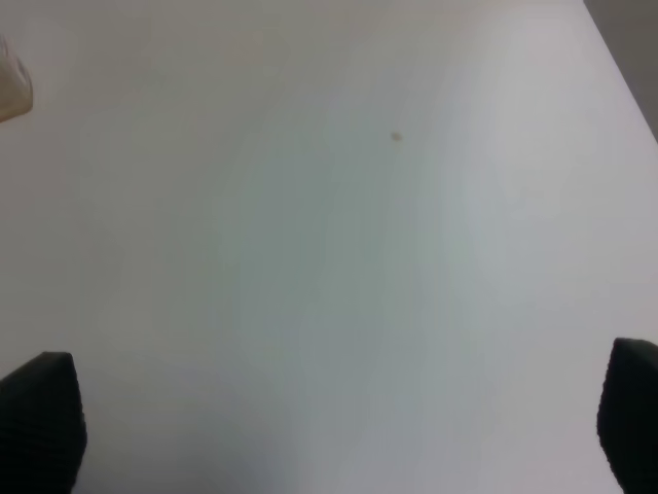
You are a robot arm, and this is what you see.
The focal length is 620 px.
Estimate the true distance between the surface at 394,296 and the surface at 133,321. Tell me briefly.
Straight line: 6.3 in.
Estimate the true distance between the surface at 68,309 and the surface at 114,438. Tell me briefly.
Straight line: 3.6 in.
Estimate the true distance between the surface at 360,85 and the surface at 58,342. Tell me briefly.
Straight line: 11.2 in.
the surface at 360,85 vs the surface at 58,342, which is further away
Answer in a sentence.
The surface at 360,85 is the farther one.
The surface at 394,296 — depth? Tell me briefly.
Around 15.0 in.
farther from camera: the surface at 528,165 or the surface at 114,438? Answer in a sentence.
The more distant is the surface at 528,165.
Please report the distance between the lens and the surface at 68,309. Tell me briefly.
Somewhere near 15.2 in.
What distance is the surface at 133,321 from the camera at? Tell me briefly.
14.9 in from the camera.
